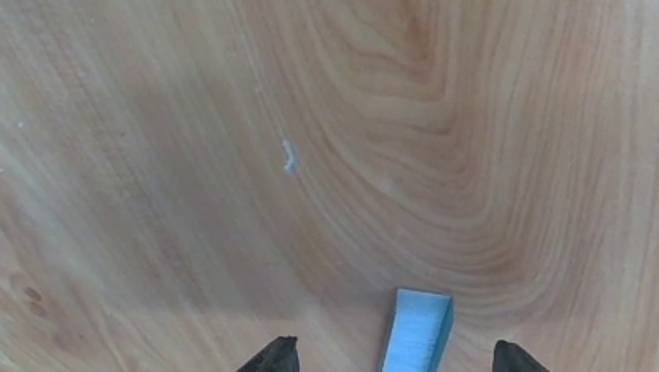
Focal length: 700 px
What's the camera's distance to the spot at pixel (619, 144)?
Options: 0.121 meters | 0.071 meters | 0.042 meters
0.121 meters
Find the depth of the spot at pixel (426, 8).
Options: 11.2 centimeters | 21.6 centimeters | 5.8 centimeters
11.2 centimeters
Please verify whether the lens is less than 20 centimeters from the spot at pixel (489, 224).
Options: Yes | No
Yes
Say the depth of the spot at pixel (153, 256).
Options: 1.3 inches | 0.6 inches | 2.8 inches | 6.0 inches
6.0 inches
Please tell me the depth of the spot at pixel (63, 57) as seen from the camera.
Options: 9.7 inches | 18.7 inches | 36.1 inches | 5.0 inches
5.0 inches
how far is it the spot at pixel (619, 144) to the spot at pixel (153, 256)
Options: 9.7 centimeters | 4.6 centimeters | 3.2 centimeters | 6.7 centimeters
9.7 centimeters
